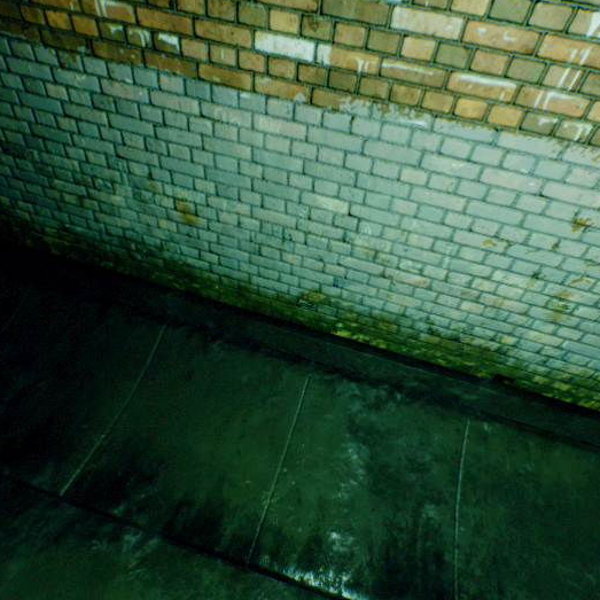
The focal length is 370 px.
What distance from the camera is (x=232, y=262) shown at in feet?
8.97

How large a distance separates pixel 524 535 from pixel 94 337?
11.5ft

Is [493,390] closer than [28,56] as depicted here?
No

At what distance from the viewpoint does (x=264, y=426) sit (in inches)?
108

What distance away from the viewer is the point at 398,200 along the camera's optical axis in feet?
6.85

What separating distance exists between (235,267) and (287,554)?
1.92 m

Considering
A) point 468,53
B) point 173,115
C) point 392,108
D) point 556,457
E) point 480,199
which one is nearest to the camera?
point 468,53

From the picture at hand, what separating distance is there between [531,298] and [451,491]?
1437 mm

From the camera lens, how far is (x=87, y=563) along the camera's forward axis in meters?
2.21

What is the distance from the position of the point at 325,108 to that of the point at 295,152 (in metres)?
0.29

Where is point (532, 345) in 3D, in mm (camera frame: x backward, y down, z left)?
(-2418, 313, -1581)

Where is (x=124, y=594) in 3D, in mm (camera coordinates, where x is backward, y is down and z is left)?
(-2114, 1690, 1001)

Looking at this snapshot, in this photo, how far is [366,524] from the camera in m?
2.37

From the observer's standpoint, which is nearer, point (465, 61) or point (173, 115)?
point (465, 61)

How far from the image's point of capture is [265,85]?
1925 mm

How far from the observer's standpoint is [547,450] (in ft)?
8.55

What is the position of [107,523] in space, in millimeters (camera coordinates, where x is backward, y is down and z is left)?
(-2374, 1433, 1228)

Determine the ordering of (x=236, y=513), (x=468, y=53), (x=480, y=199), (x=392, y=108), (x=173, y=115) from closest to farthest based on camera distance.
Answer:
(x=468, y=53) < (x=392, y=108) < (x=480, y=199) < (x=173, y=115) < (x=236, y=513)

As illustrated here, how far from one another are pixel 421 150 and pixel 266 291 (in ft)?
4.80

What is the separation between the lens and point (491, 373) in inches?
105

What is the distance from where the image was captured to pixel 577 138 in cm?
166

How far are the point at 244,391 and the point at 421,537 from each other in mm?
1570
